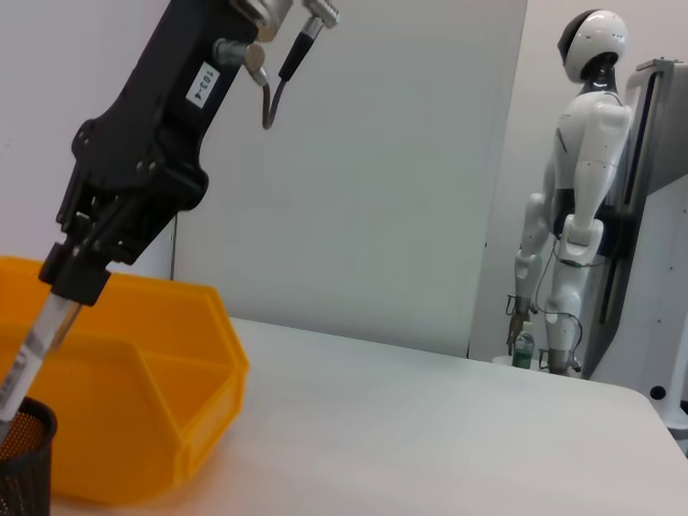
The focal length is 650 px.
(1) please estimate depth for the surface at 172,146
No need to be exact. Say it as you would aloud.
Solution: Thirty centimetres
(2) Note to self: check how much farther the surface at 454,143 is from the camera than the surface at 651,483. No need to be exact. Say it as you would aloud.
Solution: Twenty-two centimetres
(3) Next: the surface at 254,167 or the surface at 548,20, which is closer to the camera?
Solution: The surface at 254,167
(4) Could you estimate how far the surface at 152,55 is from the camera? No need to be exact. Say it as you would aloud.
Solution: Thirty centimetres
